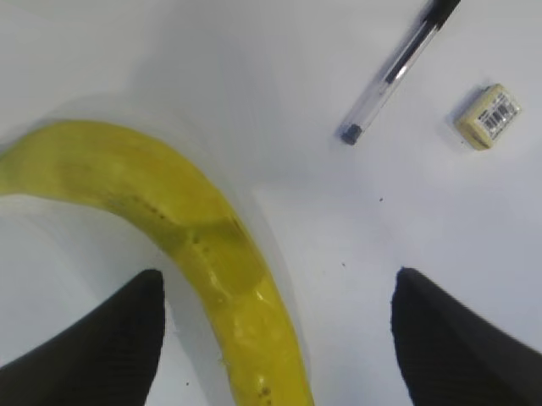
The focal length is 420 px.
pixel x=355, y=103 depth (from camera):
22.0 centimetres
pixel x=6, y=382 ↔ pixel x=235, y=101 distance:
15.8 centimetres
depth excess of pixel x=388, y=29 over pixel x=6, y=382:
15.9 centimetres
